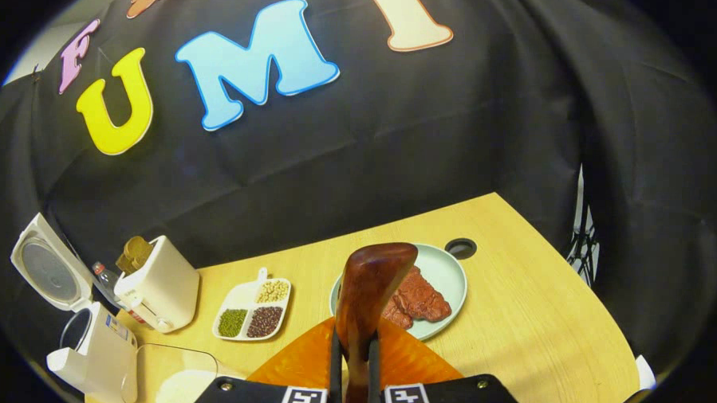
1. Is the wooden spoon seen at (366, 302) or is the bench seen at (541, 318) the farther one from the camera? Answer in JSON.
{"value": "bench"}
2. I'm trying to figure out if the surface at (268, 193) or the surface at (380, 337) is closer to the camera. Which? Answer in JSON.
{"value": "surface at (380, 337)"}
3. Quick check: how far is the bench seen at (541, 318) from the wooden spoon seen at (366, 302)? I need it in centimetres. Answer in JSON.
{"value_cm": 28.5}
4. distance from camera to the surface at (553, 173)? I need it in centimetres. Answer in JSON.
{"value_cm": 48.5}
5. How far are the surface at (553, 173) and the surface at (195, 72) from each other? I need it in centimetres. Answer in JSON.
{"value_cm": 88.2}
